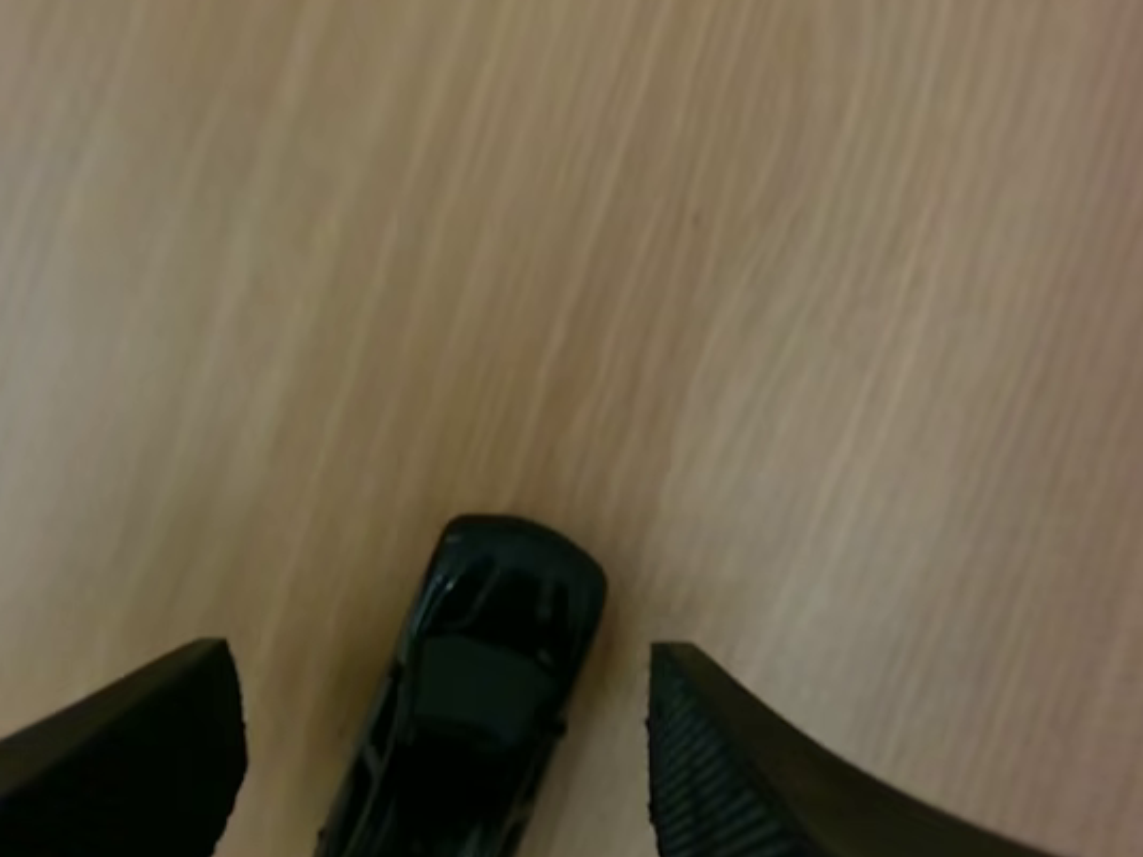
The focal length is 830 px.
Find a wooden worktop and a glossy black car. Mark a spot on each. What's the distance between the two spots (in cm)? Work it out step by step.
Wooden worktop: at (492, 248), depth ≈ 13.5 cm
Glossy black car: at (466, 749), depth ≈ 11.5 cm
Gap across the image ≈ 7.4 cm
Depth gap = 13.5 − 11.5 = 2.0 cm
Straight-line distance = √(gap across the image² + depth gap²) = √(7.4² + 2.0²) = 7.7 cm
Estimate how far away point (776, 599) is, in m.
0.139
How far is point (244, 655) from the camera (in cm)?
13.5
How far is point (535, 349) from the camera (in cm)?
13.6
